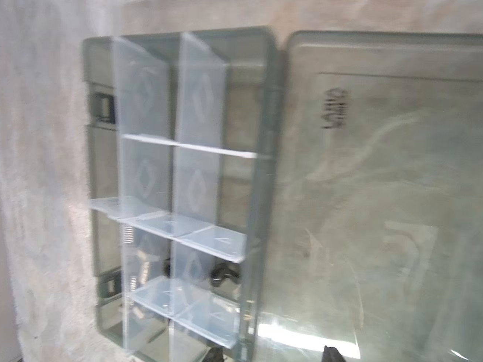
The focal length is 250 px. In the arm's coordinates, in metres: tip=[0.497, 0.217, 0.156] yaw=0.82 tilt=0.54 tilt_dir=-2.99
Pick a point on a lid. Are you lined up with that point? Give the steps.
Lid: pixel (312, 337)
Where the gripper would land: (336, 258)
Offset right in the picture: about -0.020 m
Offset up in the picture: about -0.078 m
Picture right, in the arm's axes = (cos(yaw), sin(yaw)) = (cos(0.82), sin(0.82)) = (0.682, 0.731)
Picture up, in the arm's axes = (-sin(yaw), cos(yaw)) = (-0.731, 0.682)
Move = offset right * picture right + offset up * picture up = -0.020 * (0.682, 0.731) + (-0.078) * (-0.731, 0.682) = (0.043, -0.068) m
Goal = tip + move = (0.497, 0.217) + (0.043, -0.068) = (0.540, 0.149) m
Length of the move = sqrt(0.043^2 + (-0.068)^2) = 0.080 m
Lined up (within 0.02 m)? 0.080 >= 0.02, so no
